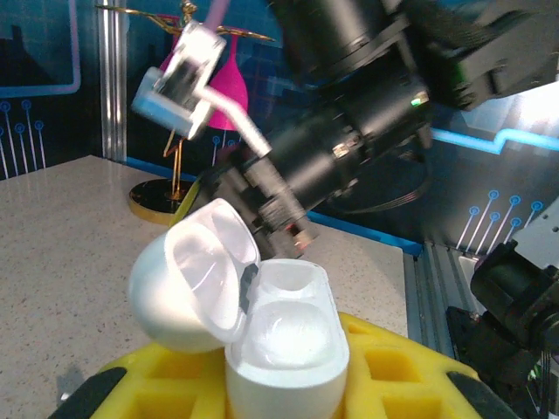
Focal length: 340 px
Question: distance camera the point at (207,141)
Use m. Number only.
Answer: 0.745

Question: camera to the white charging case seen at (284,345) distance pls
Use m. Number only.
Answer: 0.057

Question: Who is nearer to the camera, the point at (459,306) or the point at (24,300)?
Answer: point at (24,300)

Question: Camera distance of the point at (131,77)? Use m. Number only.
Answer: 0.748

